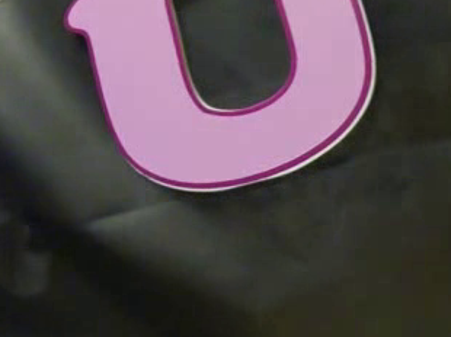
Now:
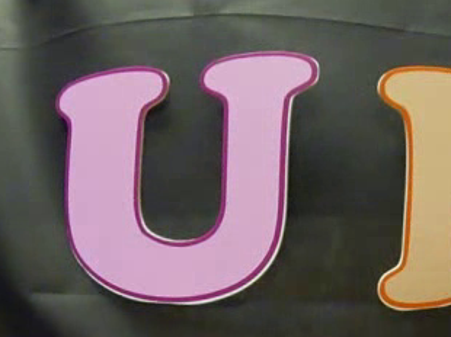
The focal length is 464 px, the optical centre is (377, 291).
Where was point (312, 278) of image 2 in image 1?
[421, 112]
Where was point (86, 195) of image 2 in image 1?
[127, 96]
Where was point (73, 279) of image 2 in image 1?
[136, 192]
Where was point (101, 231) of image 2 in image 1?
[155, 128]
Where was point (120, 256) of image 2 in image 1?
[185, 147]
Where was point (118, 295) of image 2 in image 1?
[194, 192]
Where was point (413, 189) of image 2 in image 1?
out of view
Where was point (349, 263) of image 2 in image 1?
out of view
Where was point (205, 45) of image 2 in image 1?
out of view
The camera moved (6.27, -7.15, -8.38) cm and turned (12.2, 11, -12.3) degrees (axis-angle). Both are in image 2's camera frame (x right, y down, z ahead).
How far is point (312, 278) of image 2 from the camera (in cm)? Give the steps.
Same point in image 1: (421, 112)
Lens distortion: too large to triangulate
Depth ≈ 50.2 cm
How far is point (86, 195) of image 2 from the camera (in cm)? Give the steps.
Same point in image 1: (127, 96)
Lens distortion: too large to triangulate
Depth ≈ 45.2 cm
